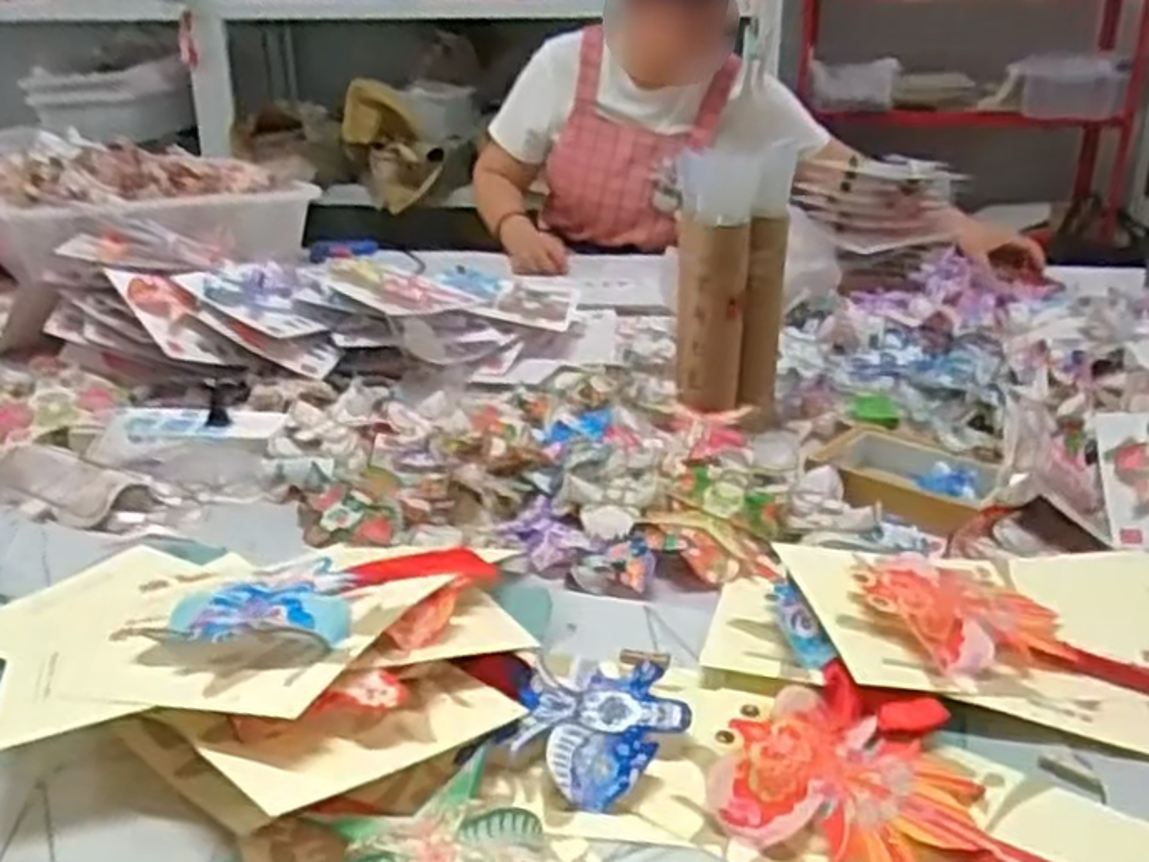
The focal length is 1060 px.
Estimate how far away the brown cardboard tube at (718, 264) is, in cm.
109.4
